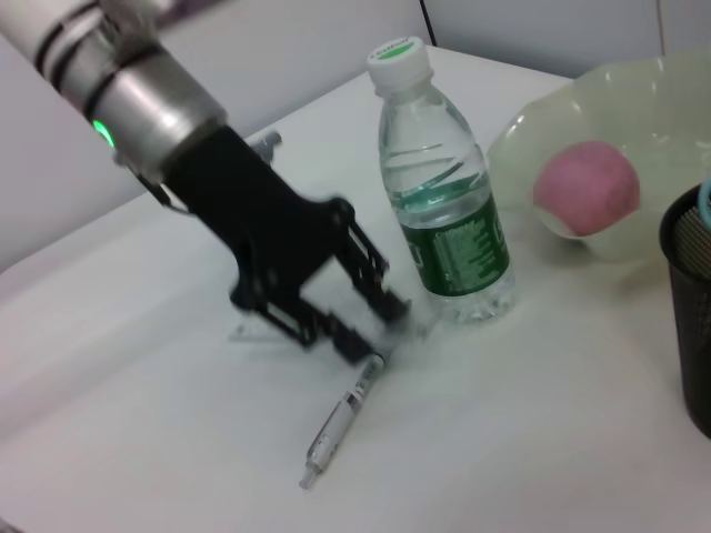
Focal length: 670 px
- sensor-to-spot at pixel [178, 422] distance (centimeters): 46
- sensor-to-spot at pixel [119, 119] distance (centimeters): 33
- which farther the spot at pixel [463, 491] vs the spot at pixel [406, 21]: spot at pixel [406, 21]
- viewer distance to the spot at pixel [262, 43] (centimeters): 80
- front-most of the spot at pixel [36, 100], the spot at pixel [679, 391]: spot at pixel [679, 391]
